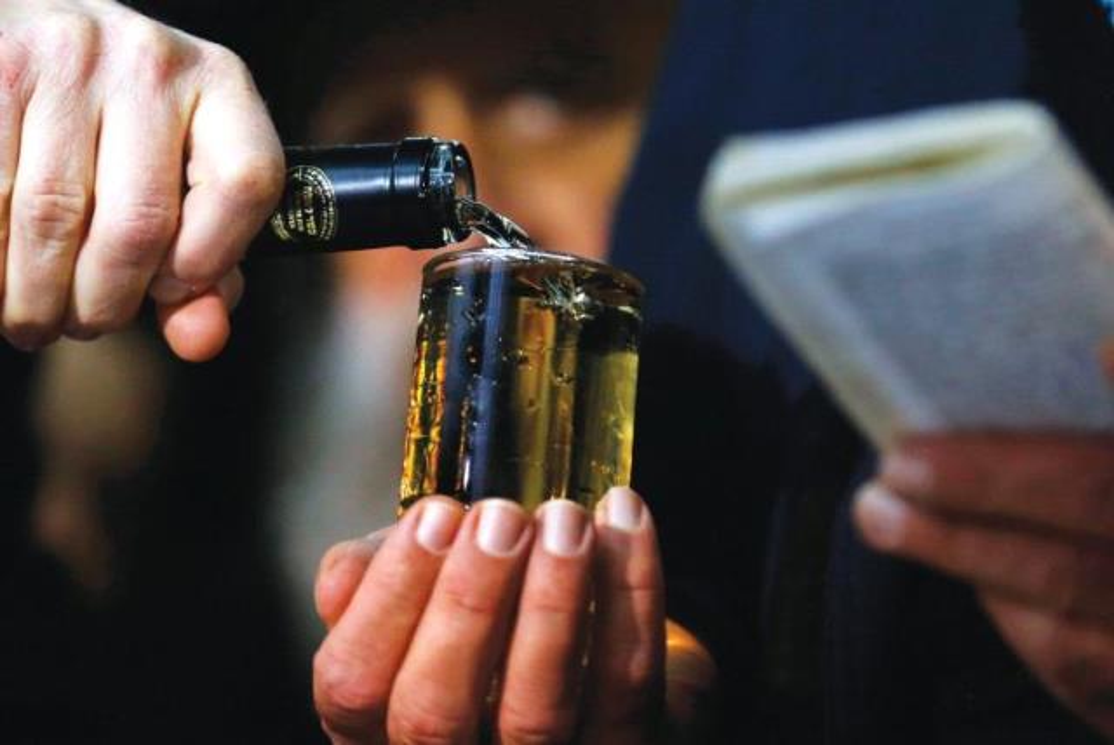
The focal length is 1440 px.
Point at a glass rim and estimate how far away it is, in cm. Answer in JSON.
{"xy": [530, 260], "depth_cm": 36.3}
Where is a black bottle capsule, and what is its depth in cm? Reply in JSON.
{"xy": [369, 197], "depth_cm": 38.7}
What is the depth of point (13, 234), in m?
0.379
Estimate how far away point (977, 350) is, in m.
0.252
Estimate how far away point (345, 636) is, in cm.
35.9
